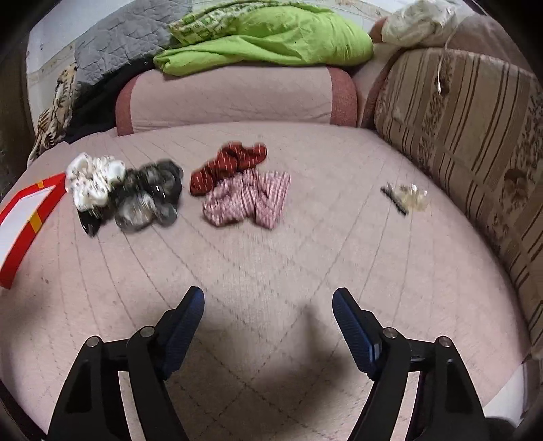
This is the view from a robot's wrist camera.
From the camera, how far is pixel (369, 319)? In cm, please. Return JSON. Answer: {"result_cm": 7.9}
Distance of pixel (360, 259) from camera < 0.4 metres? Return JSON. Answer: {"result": true}
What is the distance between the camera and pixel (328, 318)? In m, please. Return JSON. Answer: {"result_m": 0.143}
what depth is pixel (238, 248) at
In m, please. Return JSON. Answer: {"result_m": 0.192}
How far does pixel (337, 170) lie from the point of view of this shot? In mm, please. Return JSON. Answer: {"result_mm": 309}
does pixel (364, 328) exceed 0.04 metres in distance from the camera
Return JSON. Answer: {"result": true}
